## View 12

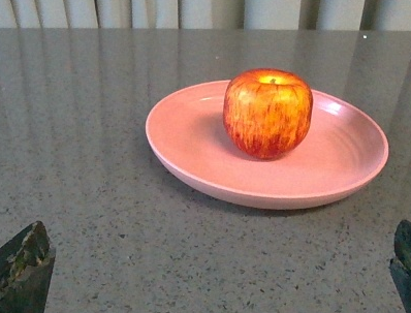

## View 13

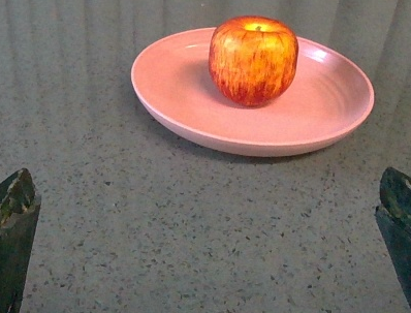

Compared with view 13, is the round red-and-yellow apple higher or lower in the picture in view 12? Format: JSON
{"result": "lower"}
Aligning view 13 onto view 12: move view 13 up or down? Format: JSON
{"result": "down"}
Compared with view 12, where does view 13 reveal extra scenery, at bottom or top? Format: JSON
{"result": "bottom"}
